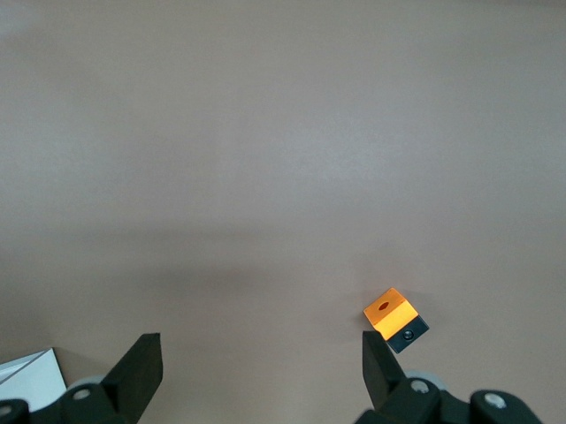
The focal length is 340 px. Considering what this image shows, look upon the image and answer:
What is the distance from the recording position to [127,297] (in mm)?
633

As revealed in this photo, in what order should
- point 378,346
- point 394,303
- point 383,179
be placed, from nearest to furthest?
point 378,346 → point 394,303 → point 383,179

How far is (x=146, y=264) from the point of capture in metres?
0.628

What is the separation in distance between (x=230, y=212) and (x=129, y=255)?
203 millimetres

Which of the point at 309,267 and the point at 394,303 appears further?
the point at 309,267

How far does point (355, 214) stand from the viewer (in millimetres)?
620

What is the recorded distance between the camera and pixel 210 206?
2.028 feet

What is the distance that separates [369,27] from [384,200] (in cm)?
30.2

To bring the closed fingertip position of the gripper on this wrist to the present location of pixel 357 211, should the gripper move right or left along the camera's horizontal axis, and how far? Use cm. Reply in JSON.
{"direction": "right", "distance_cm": 14.2}

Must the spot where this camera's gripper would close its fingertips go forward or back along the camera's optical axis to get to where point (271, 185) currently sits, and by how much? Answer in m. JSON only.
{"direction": "forward", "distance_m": 0.451}

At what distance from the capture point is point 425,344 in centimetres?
64.3

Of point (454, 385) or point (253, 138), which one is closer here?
point (253, 138)

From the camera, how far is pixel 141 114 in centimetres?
60.2

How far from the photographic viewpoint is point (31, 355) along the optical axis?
25.01 inches

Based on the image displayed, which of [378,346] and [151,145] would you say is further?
[151,145]

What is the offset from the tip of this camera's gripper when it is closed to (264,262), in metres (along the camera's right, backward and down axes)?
(-0.026, -0.464, 0.031)

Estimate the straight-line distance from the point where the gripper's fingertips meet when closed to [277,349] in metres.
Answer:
0.519

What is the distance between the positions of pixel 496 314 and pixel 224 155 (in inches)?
23.03

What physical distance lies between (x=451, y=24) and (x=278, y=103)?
1.084 ft

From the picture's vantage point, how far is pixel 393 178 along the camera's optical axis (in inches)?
24.15

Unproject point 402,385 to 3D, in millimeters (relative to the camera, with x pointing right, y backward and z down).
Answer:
(38, -109, 55)

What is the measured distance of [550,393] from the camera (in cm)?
65.1

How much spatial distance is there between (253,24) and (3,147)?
496mm

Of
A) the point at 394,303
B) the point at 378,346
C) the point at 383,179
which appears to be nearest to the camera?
the point at 378,346

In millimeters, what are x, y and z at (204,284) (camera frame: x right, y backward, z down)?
(-148, -631, 132)

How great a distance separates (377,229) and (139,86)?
494 mm

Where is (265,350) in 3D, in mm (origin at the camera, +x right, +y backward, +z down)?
(-37, -644, 259)
